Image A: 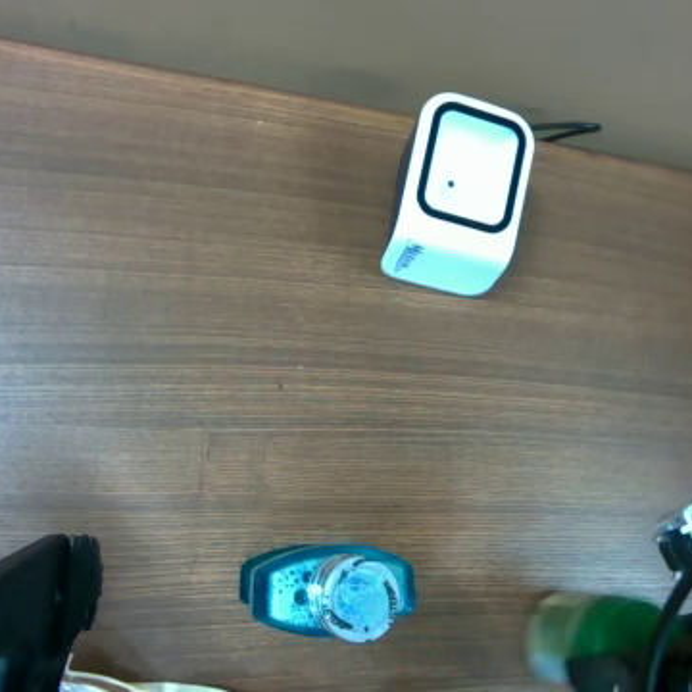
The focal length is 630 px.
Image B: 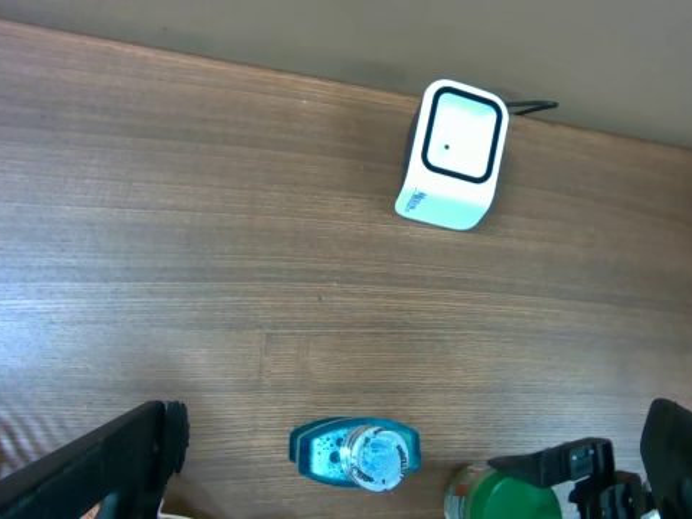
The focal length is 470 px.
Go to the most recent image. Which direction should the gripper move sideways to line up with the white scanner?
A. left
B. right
B.
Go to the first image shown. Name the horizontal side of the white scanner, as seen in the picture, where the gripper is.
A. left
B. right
A.
